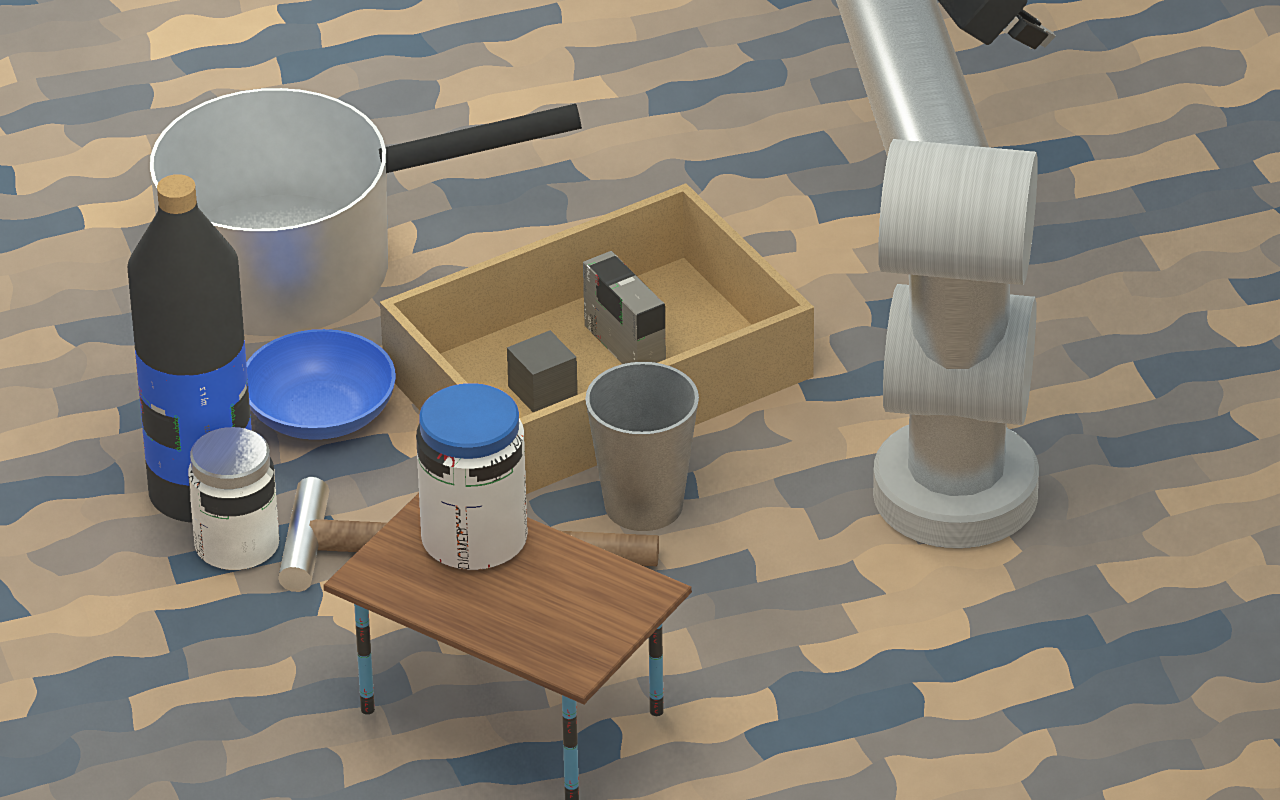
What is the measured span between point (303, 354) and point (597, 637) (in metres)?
0.55

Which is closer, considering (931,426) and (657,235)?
(931,426)

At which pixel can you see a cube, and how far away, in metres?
(542,371), 4.441 metres

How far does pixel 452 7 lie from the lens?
4.91 m

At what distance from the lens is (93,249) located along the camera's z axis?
464.6 cm

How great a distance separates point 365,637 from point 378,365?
403 mm

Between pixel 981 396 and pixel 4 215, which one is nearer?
pixel 981 396

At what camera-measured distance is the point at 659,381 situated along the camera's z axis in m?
4.34

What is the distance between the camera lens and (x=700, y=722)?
4.18 m

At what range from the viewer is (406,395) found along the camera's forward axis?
4.49 m

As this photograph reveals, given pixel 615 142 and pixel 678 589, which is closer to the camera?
pixel 678 589

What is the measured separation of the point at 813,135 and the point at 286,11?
515 millimetres

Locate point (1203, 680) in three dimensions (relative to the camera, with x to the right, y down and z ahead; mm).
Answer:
(441, 220, 4208)

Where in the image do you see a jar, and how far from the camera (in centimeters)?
(471, 477), 405.3 centimeters

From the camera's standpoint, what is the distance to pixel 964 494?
432.7 centimetres

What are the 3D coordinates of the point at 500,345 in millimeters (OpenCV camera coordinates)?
(-118, -46, 4533)

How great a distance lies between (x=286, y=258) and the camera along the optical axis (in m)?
4.50

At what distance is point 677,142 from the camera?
15.593 ft

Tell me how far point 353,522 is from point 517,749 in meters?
0.28
